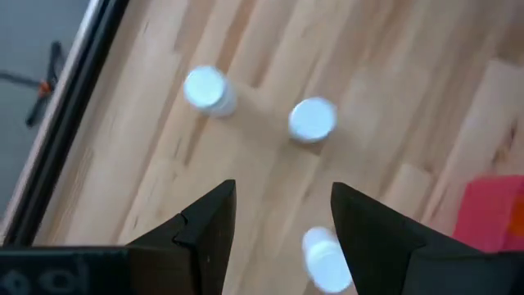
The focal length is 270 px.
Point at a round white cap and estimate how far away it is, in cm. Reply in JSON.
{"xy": [206, 82], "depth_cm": 23.9}
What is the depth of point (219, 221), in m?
0.077
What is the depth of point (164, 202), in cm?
31.1
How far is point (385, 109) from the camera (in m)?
0.299
